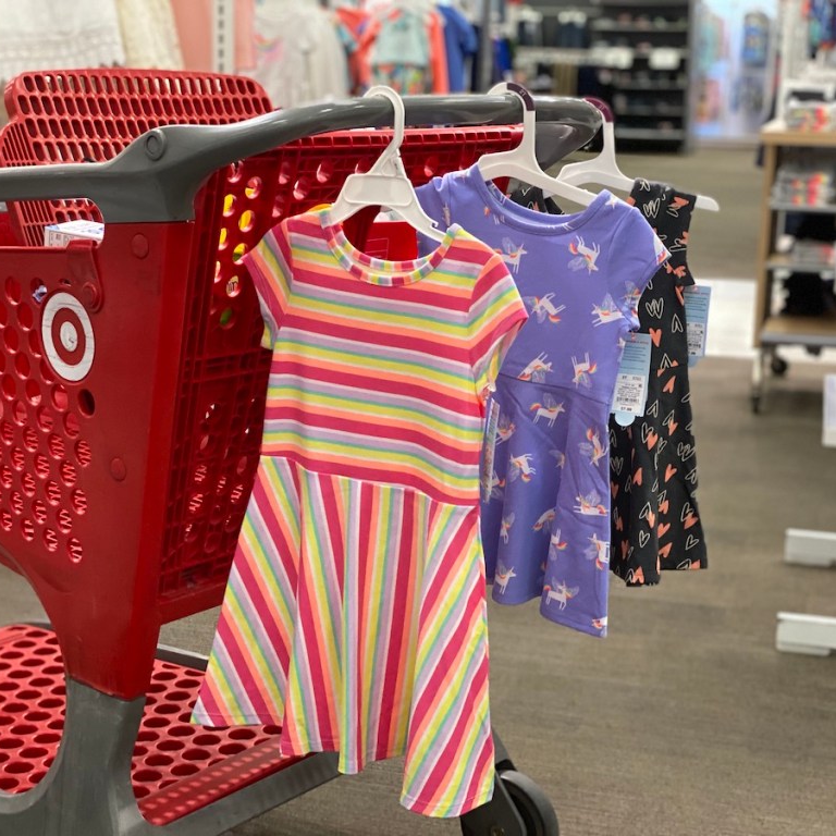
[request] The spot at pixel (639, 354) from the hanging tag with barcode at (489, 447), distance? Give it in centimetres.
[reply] 18.2 centimetres.
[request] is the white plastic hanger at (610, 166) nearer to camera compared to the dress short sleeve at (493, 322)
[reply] No.
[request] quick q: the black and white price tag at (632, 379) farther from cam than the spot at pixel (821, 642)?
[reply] No.
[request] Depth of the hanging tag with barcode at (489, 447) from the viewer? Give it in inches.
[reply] 81.0 inches.
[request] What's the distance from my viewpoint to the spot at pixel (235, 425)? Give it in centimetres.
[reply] 198.7 centimetres.
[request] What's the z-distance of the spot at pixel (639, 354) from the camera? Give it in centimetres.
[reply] 202.3 centimetres.
